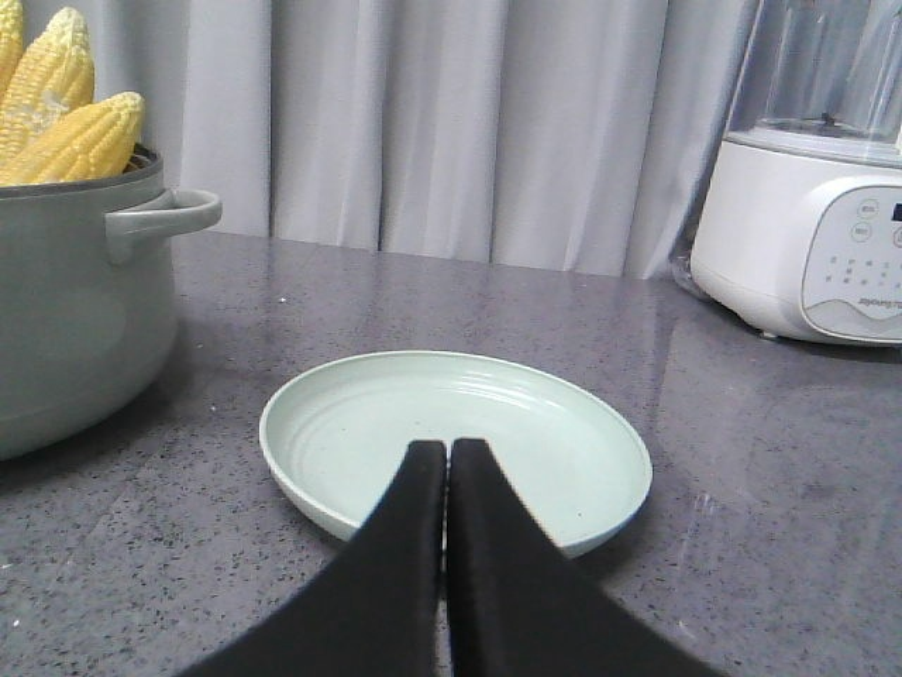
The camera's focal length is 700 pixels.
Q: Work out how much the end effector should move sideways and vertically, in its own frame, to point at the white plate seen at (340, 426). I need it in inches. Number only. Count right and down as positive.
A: [-2.3, 4.9]
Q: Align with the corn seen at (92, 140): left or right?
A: left
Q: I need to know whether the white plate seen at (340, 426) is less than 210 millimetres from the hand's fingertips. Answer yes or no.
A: No.
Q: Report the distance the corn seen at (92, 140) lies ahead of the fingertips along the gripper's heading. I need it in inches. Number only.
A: 11.4
